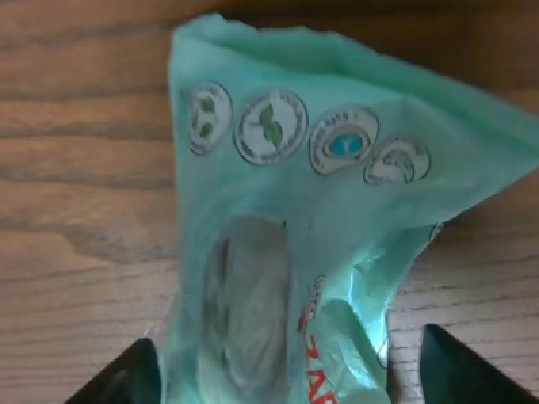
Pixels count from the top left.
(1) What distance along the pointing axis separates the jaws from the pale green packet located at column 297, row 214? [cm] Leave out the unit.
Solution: 0.7
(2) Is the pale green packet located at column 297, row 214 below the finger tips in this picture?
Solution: no
